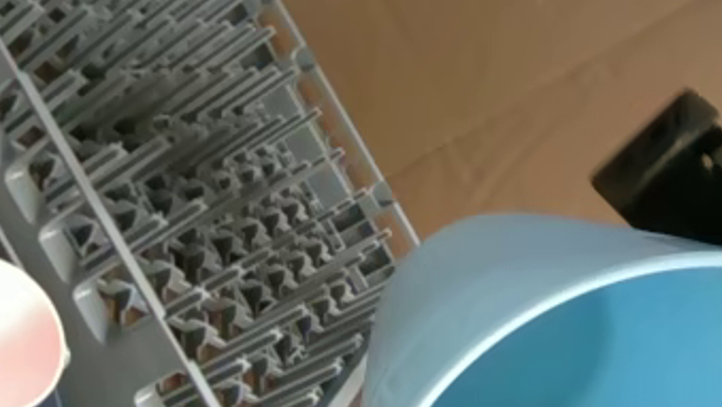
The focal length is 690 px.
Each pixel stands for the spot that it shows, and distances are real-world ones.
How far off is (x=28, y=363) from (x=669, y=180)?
31.9 cm

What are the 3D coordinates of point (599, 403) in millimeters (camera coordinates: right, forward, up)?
(53, 152, -44)

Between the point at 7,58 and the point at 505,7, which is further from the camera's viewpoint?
the point at 505,7

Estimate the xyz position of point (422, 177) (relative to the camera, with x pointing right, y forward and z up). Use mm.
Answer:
(93, 1042, 38)

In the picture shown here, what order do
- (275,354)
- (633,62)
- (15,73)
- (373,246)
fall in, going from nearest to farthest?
(15,73)
(275,354)
(373,246)
(633,62)

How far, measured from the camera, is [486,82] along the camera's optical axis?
98.6 centimetres

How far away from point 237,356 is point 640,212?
29.1 cm

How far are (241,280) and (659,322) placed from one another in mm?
522

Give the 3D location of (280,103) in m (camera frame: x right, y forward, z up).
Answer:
(-0.098, 0.843, 0.121)

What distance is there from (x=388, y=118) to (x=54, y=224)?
0.688m

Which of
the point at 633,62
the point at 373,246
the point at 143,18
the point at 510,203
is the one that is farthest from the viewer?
the point at 510,203

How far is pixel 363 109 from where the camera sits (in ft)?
3.432

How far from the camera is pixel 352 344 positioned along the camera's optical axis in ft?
2.205

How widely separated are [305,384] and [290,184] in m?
0.293

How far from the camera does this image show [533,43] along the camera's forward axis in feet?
3.142

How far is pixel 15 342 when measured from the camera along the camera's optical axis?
0.315 m

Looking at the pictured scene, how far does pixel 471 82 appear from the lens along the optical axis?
39.06 inches

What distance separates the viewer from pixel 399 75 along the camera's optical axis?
3.344 ft

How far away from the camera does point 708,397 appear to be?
0.133 meters

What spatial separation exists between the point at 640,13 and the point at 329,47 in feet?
1.433

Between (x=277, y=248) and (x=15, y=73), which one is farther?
(x=277, y=248)

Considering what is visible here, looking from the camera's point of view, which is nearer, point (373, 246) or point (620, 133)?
point (373, 246)

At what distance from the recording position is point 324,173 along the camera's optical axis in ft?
2.759
